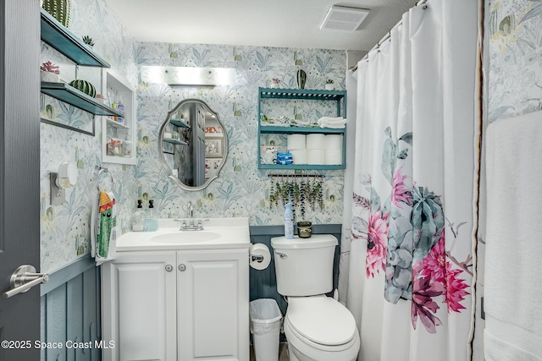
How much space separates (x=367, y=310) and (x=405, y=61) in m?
1.39

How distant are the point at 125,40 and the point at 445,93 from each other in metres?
1.95

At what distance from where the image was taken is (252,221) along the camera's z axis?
7.67ft

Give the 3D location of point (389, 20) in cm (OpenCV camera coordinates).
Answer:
(75, -102, 193)

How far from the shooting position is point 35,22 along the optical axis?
0.88m

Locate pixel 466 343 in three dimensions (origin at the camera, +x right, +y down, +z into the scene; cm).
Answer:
(75, 63, 117)

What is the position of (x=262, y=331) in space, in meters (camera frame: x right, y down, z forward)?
(-0.05, 0.95, 1.90)

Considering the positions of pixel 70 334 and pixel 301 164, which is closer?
pixel 70 334

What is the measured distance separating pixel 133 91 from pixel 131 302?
1378 mm

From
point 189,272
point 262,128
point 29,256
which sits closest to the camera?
point 29,256

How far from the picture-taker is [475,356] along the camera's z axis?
43.3 inches

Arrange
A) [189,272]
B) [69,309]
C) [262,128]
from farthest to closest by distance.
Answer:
[262,128] > [189,272] > [69,309]

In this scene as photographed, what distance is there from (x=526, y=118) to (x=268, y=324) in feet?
5.50

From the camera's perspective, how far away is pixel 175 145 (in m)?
2.27

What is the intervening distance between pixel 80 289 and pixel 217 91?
155 centimetres

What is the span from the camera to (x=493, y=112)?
106cm

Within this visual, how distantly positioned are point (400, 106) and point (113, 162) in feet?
5.37

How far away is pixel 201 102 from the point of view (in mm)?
2279

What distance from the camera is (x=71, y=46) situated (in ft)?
4.05

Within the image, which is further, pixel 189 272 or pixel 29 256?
pixel 189 272

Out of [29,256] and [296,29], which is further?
[296,29]

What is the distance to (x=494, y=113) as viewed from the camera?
1059 mm

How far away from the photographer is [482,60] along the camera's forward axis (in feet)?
3.47
